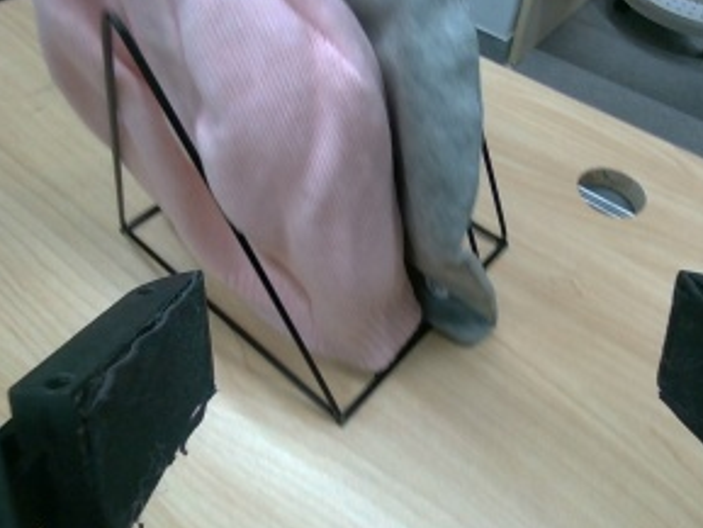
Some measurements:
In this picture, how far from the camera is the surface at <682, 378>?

That's 84mm.

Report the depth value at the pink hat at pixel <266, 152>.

Estimated at 183mm.

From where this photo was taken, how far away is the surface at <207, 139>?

The surface at <207, 139> sits about 184mm away.

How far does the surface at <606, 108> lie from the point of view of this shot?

Roughly 1382mm.

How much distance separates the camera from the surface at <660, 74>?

Approximately 1478mm.

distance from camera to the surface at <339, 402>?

278mm from the camera.

